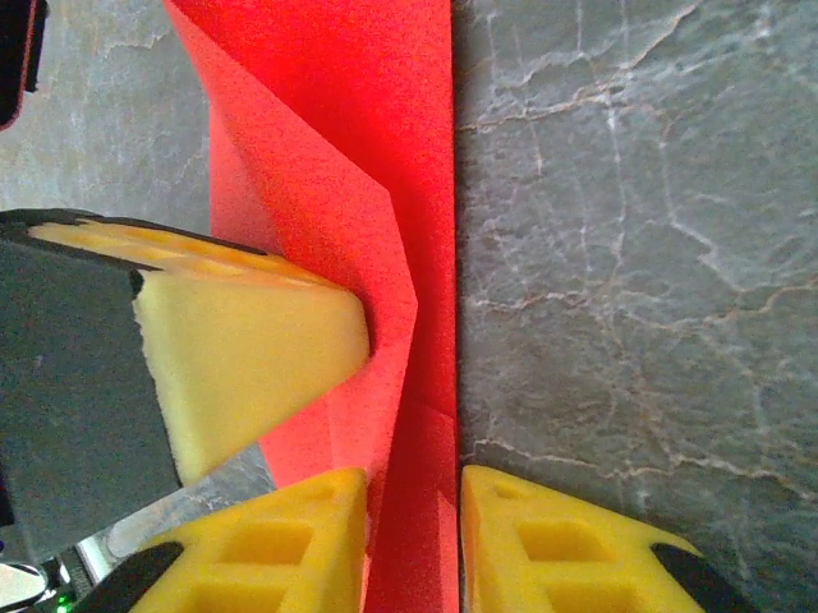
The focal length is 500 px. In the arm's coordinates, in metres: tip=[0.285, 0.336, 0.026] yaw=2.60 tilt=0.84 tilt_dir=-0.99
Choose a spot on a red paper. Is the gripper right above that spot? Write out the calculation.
Red paper: pixel (330, 92)
Going straight down, the gripper lands at: (432, 481)
Error right in the picture ≈ -0.026 m
Error up in the picture ≈ 0.076 m
Picture right, in the arm's axes = (cos(yaw), sin(yaw)) = (cos(2.60), sin(2.60)) = (-0.857, 0.516)
Picture up, in the arm's axes = (-sin(yaw), cos(yaw)) = (-0.516, -0.857)
Move = error right * picture right + error up * picture up = -0.026 * (-0.857, 0.516) + 0.076 * (-0.516, -0.857) = (-0.017, -0.079) m
Target = tip + move = (0.285, 0.336) + (-0.017, -0.079) = (0.268, 0.257) m
Distance to move = sqrt((-0.017)^2 + (-0.079)^2) = 0.081 m
Lined up (within 0.02 m)? 0.081 >= 0.02, so no
